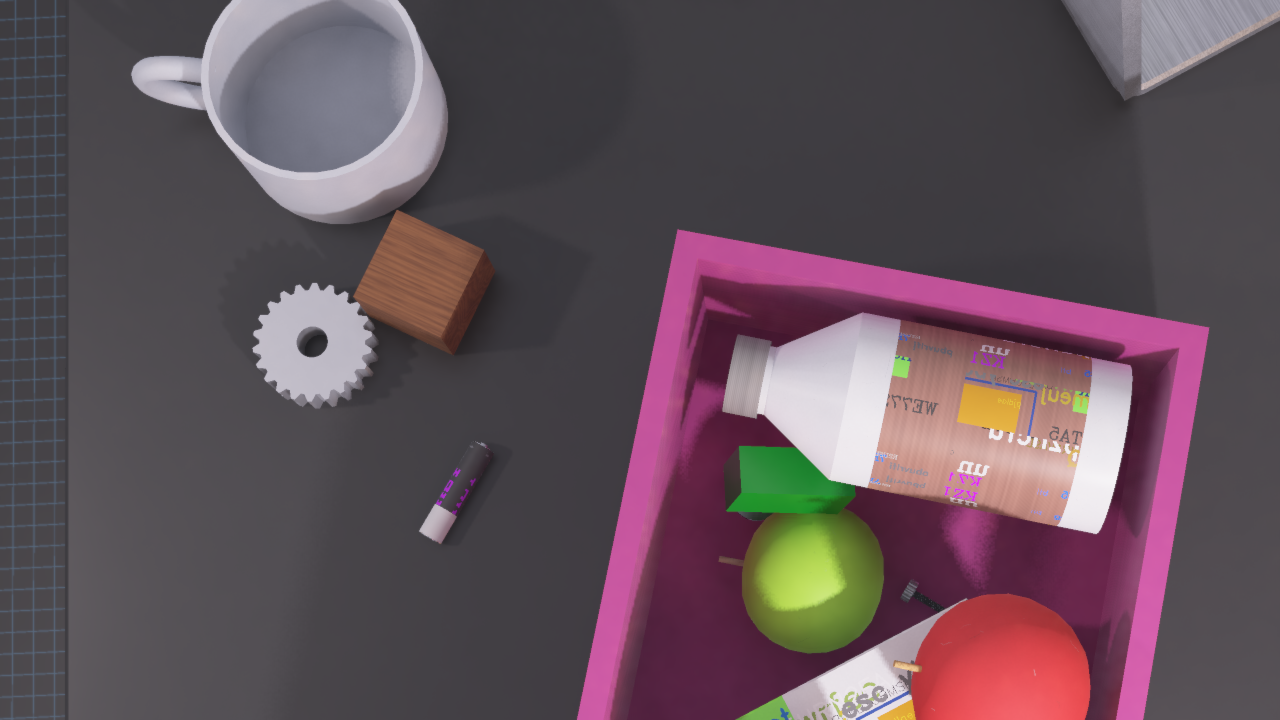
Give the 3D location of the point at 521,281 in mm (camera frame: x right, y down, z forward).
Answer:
(-50, -33, 1100)

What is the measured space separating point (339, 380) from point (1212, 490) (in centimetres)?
36.3

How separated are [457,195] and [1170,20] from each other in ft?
1.016

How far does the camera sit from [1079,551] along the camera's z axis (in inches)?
41.82

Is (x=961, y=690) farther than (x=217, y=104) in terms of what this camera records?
No

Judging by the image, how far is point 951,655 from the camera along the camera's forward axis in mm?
920

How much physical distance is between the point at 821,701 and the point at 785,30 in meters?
0.302

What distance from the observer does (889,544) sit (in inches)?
42.03

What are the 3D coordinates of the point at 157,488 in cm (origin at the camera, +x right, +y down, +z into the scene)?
(-20.3, 5.4, 109.3)

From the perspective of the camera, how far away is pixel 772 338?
42.75 inches

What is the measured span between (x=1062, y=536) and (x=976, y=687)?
0.168 metres

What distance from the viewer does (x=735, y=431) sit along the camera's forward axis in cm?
108.0

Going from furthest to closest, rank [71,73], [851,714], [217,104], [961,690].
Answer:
[71,73] > [217,104] > [851,714] > [961,690]

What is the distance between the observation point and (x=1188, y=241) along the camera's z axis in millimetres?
1086

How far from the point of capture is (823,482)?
3.284ft

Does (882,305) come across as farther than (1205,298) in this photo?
No

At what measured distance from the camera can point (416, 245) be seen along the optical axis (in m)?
1.064
